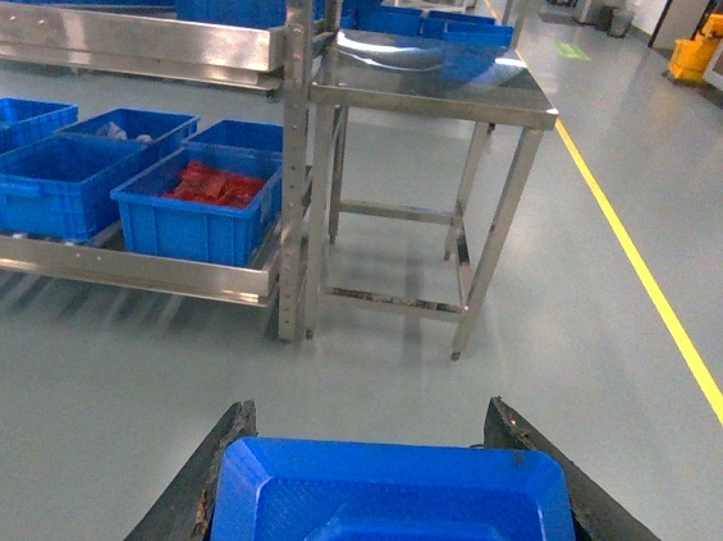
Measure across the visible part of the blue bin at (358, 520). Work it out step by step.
True size ≈ 4.5 cm
Endpoints: (211, 520), (573, 520)
Size in pixels = 573 − 211 = 362 px
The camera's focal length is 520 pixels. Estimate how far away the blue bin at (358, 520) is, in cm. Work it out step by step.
Depth = focal length × true size / size in pixels = 520 × 4.5 / 362 = 6.5 cm
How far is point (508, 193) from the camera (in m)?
1.23
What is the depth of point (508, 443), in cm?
7.5
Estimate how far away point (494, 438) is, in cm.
8.1
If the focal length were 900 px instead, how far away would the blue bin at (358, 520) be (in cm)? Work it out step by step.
Depth = focal length × true size / size in pixels = 900 × 4.5 / 362 = 11.2 cm
